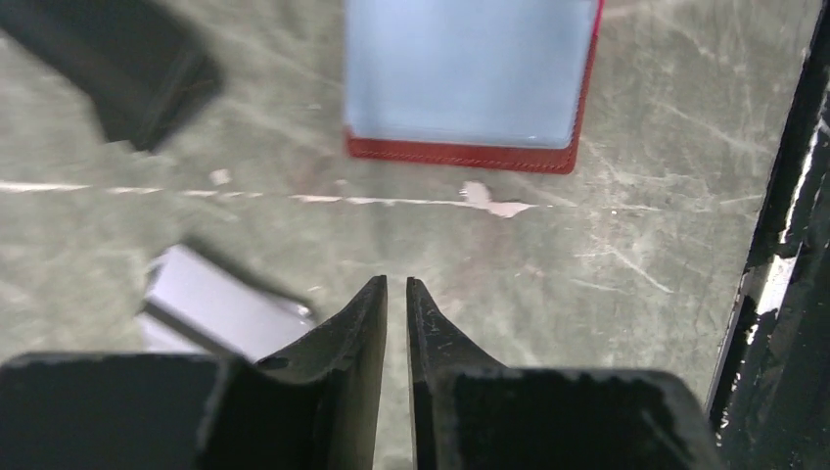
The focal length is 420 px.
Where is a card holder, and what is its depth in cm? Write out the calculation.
Position in the image: (468, 69)
Endpoints: (346, 83), (587, 86)
Apparent size = sqrt((587 - 346)^2 + (86 - 83)^2) = 241 px
Real size: about 10.4 cm
Distance = focal length * real size / apparent size = 420 * 10.4 / 241 = 18.1 cm
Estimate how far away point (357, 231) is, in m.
0.21
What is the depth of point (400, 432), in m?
0.25
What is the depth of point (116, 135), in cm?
20.6
